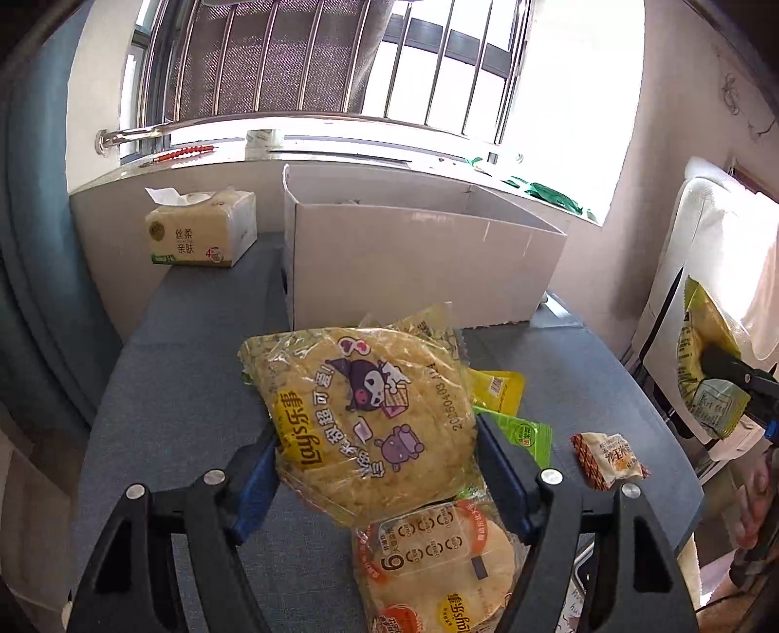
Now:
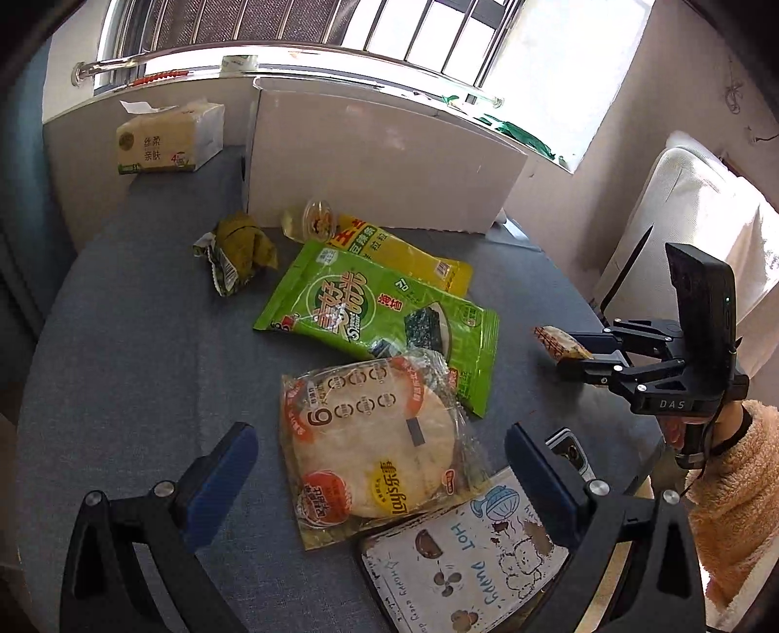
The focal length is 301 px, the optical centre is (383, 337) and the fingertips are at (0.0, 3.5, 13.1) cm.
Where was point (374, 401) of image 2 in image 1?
[443, 545]
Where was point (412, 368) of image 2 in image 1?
[476, 510]
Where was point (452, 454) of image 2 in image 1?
[511, 580]
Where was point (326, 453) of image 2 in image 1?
[399, 592]
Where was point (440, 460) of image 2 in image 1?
[500, 587]
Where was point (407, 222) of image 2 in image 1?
[454, 323]
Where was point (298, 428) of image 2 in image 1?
[372, 572]
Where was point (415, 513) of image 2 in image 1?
[476, 629]
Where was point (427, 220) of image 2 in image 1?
[473, 318]
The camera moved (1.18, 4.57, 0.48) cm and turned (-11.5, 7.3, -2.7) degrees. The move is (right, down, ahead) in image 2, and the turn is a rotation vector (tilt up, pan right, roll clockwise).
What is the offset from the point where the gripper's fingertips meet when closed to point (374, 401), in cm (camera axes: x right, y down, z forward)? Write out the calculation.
Same point in image 1: (443, 545)
Lens distortion: too large to triangulate
Depth ≈ 13.0 cm
Right of the camera = (x − centre x) × depth ÷ focal length = (374 − 383) × 13.0 ÷ 301 = -0.4 cm
Down from the camera = (y − centre y) × depth ÷ focal length = (401 − 337) × 13.0 ÷ 301 = 2.8 cm
Offset = (right, down, depth) − fingertips = (-0.4, 2.8, 13.0) − (0.0, 3.5, 13.1) = (-0.4, -0.7, -0.1) cm
Between the fingers? yes
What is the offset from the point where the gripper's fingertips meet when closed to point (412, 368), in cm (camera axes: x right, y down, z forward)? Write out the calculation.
Same point in image 1: (476, 510)
Lens distortion: too large to triangulate
Depth ≈ 14.4 cm
Right of the camera = (x − centre x) × depth ÷ focal length = (412 − 383) × 14.4 ÷ 301 = 1.4 cm
Down from the camera = (y − centre y) × depth ÷ focal length = (368 − 337) × 14.4 ÷ 301 = 1.5 cm
Offset = (right, down, depth) − fingertips = (1.4, 1.5, 14.4) − (0.0, 3.5, 13.1) = (1.4, -2.0, 1.3) cm
Between the fingers? no
